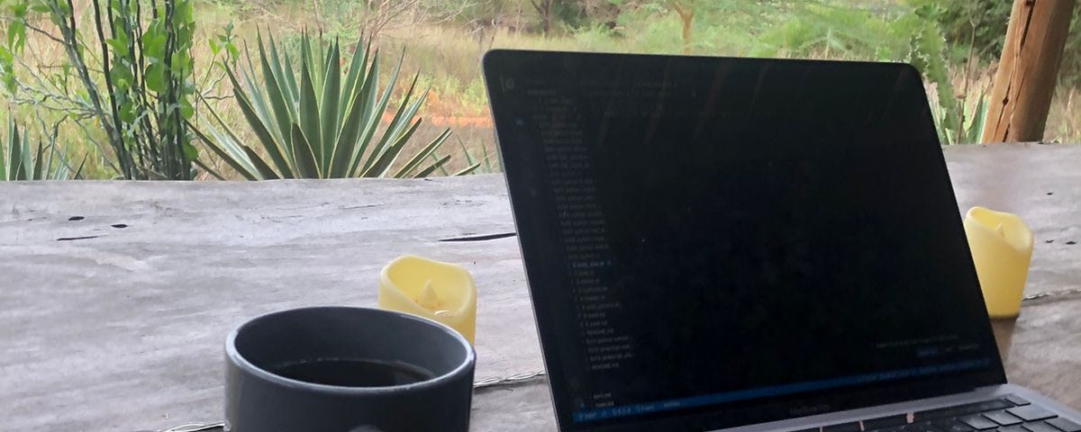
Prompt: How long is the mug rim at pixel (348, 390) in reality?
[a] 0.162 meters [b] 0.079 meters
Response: [b] 0.079 meters

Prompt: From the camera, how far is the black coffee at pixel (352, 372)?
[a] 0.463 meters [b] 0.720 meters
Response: [a] 0.463 meters

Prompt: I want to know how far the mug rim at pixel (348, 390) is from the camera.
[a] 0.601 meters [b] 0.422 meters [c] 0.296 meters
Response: [b] 0.422 meters

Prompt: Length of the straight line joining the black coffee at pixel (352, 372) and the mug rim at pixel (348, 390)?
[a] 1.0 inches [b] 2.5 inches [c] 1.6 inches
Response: [c] 1.6 inches

